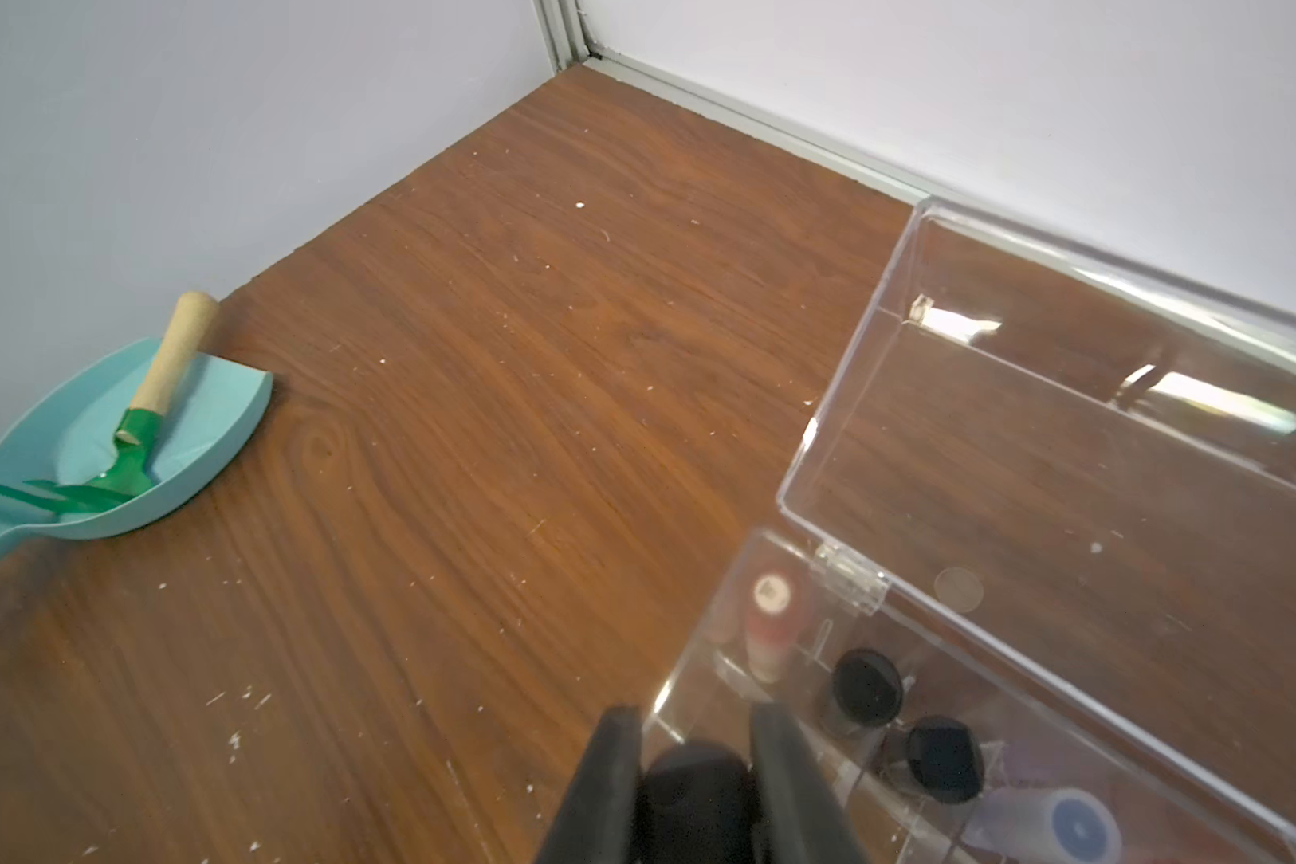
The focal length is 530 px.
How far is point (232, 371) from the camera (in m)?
0.37
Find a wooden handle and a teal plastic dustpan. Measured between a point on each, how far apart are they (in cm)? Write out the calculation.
Wooden handle: pixel (197, 309), depth ~ 38.1 cm
Teal plastic dustpan: pixel (59, 445), depth ~ 35.1 cm
Difference in the image plane ~ 11.0 cm
Depth difference = 38.1 - 35.1 = 3.0 cm
Straight-line distance = sqrt(difference in the image plane**2 + depth difference**2) = sqrt(11.0**2 + 3.0**2) = 11.4 cm
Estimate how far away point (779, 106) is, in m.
0.45
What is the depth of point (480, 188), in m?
0.47
